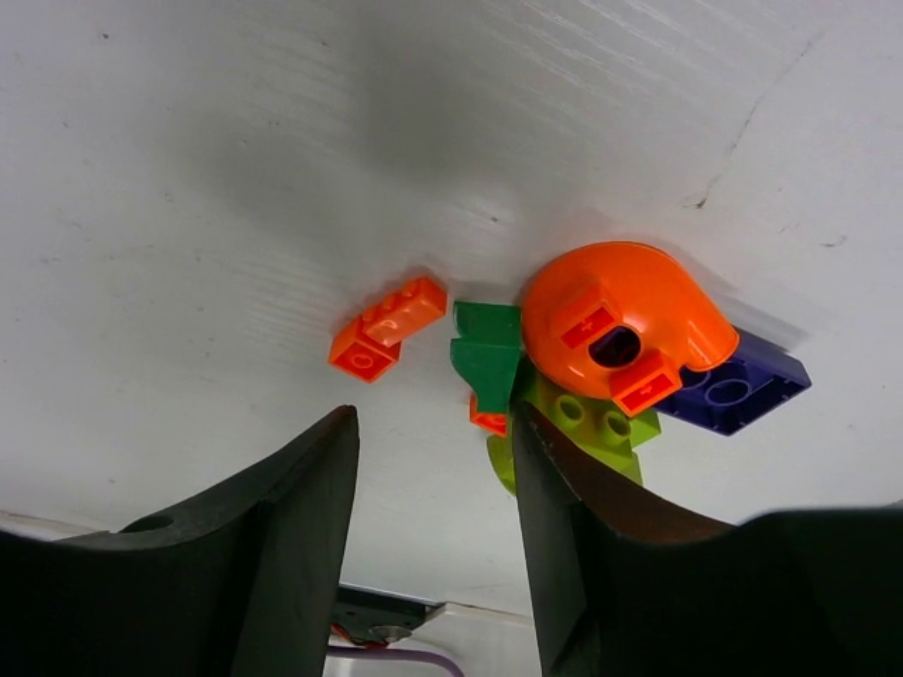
Query: In the real world, how wide is the green lego at [487, 349], in centimeters? Tell me briefly.
Result: Just about 1.8 cm.
Query: Tell me the distance from the viewpoint to the green lego at [487, 349]. Measure in centimeters. Tell me briefly.
Result: About 14.7 cm from the camera.
